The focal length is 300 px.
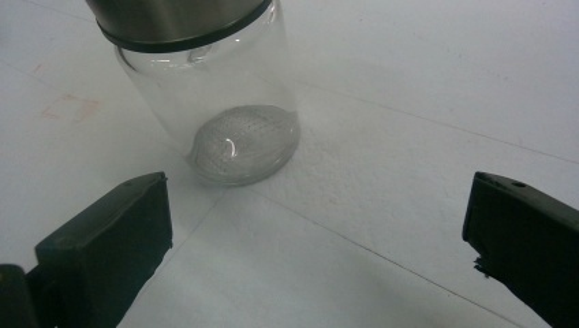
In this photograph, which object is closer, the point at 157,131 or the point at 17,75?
the point at 157,131

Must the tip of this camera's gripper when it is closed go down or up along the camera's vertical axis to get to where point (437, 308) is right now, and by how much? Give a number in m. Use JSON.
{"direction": "down", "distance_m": 0.054}

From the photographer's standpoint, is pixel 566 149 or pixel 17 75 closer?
pixel 566 149

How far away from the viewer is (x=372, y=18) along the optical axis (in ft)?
0.84

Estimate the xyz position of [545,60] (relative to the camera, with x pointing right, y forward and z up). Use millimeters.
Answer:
(170, 196, 68)

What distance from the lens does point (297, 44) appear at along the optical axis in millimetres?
250

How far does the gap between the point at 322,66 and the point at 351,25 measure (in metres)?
0.06

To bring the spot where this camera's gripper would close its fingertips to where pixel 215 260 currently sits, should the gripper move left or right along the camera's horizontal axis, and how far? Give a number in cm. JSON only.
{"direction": "left", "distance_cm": 4.6}

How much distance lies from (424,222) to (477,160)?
0.163 feet

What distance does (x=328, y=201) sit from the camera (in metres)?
0.16

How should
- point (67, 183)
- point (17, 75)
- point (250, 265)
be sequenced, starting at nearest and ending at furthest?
point (250, 265)
point (67, 183)
point (17, 75)

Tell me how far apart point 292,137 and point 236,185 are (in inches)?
1.84

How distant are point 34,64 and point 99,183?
198mm

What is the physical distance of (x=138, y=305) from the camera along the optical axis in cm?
14.1

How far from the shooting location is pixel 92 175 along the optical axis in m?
0.20

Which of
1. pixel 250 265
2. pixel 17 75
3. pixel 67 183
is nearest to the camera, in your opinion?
pixel 250 265

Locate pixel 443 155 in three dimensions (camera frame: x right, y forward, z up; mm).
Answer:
(87, 166, 5)

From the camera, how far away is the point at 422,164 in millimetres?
164

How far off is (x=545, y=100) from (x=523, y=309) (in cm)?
12.7

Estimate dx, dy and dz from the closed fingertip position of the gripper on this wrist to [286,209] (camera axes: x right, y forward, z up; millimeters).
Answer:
(-10, 48, -18)

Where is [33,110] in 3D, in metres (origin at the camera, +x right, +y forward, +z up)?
(-0.215, 0.248, 0.045)

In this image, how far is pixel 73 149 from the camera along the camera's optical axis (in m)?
0.21

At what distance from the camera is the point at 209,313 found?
0.13m

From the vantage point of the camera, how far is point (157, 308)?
0.14 metres

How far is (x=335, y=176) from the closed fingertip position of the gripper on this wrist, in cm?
5.8

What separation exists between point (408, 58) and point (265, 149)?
129 millimetres

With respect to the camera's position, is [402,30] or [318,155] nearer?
[318,155]
